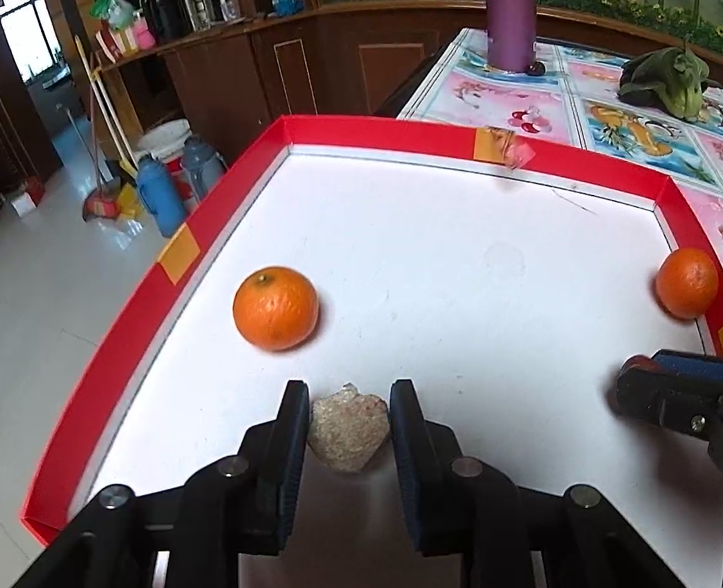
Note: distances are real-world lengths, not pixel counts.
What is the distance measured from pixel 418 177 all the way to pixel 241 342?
0.450ft

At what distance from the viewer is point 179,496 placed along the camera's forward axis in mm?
70

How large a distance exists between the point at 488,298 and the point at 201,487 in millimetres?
130

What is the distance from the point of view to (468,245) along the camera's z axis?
0.181 metres

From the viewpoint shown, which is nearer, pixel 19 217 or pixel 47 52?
pixel 19 217

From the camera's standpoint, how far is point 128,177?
1702 millimetres

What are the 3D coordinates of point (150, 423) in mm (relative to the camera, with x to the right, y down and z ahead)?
(-81, 50, 131)

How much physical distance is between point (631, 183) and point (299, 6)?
4.244ft

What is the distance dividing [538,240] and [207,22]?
1.618 meters

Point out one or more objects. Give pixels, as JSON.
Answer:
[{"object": "leafy green vegetable", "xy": [664, 81]}]

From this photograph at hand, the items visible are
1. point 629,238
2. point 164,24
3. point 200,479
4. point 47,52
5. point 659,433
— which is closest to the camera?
point 200,479

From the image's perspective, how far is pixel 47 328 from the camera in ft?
4.044

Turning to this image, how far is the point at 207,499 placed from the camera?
0.065 metres

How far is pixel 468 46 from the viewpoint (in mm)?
436

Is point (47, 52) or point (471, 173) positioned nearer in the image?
point (471, 173)

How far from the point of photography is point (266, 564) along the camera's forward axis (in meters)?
0.098

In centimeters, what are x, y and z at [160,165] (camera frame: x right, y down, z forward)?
(-76.2, -49.4, 130.6)

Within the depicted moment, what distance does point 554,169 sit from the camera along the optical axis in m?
0.208
